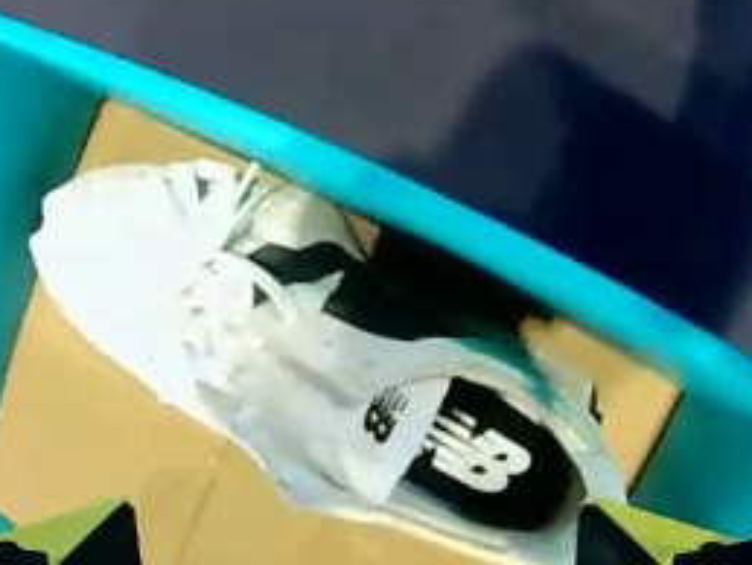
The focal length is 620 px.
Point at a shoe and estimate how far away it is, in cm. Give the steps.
Location: (214, 278)
Endpoints: (257, 460), (380, 283)
Span in pixels = √((380 - 257)² + (460 - 283)²) = 216 px
Actual span ≈ 8.3 cm
Distance from the camera = focal length · actual span / span in pixels = 620 · 8.3 / 216 = 23.8 cm
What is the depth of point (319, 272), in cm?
24.7
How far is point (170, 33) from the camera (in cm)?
31.7
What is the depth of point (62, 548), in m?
0.076
